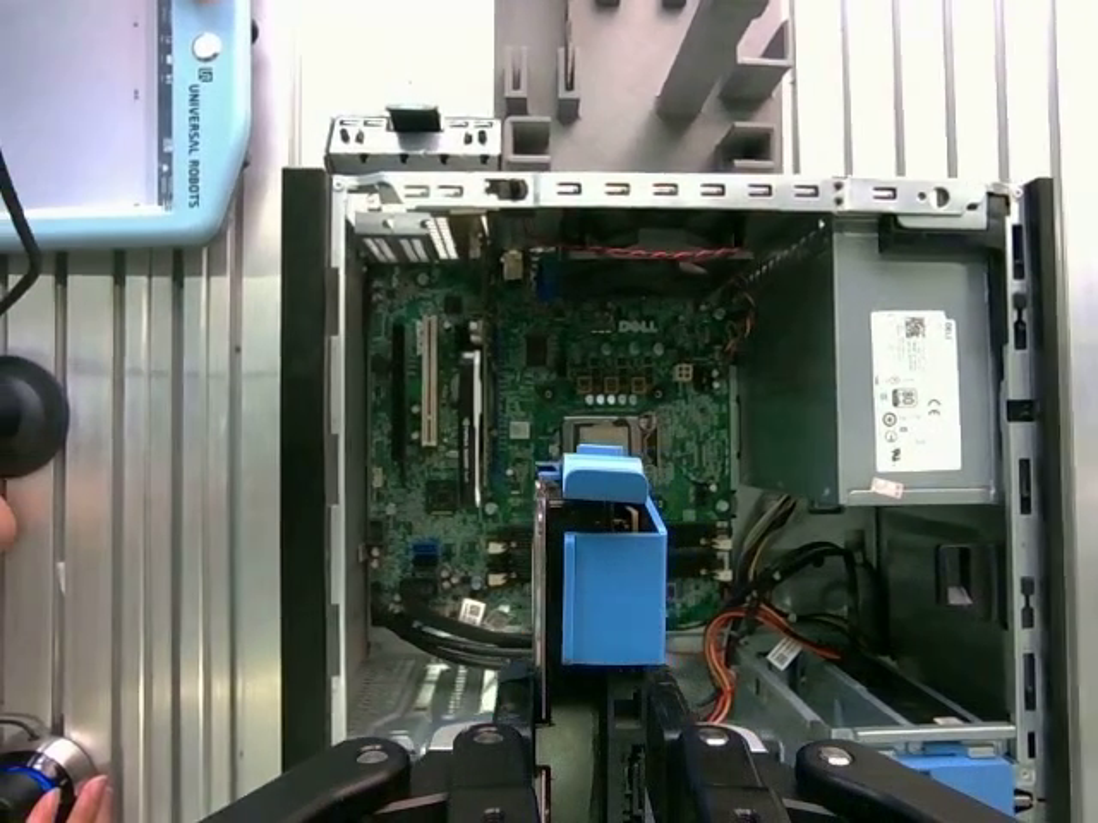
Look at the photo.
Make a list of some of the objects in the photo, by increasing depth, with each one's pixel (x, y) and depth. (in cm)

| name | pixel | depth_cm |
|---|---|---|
| metal slot bracket | [371, 143] | 34.3 |
| green motherboard | [481, 376] | 38.9 |
| black round knob | [33, 405] | 45.1 |

